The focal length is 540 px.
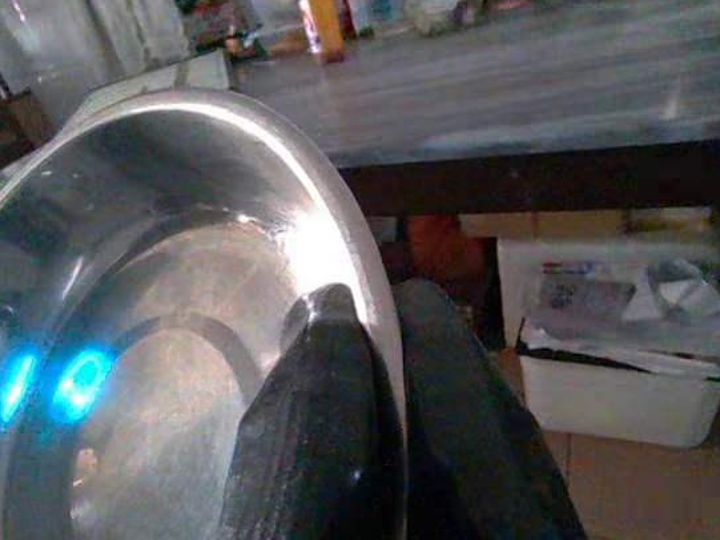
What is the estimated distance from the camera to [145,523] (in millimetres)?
128

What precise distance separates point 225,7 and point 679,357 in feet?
3.31

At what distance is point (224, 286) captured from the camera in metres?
0.14

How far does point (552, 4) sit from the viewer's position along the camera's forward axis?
2.600 ft

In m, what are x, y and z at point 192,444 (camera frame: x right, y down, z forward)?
(-0.041, 0.043, 0.128)

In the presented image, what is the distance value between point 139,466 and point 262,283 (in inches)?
2.34

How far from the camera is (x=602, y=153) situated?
43.2 centimetres

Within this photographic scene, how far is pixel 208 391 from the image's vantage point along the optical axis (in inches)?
5.17

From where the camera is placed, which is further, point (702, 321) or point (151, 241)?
point (702, 321)

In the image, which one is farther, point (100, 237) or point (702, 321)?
point (702, 321)

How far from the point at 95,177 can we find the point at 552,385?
0.89 metres

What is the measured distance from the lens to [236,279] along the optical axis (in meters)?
0.14

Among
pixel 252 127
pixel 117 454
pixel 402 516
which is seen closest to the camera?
pixel 402 516

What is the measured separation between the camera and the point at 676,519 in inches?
33.68

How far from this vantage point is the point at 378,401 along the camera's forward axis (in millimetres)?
69

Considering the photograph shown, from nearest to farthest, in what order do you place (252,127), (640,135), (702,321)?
1. (252,127)
2. (640,135)
3. (702,321)

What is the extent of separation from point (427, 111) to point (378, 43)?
36.8 cm

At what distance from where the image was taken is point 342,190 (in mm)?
88

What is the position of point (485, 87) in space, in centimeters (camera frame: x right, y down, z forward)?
(13.1, -19.2, 57.0)

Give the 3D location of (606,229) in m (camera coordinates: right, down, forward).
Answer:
(0.442, -0.073, 0.977)

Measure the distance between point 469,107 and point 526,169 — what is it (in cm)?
10.7

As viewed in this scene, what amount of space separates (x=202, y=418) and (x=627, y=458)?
1.00 metres

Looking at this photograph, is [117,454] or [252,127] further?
[117,454]
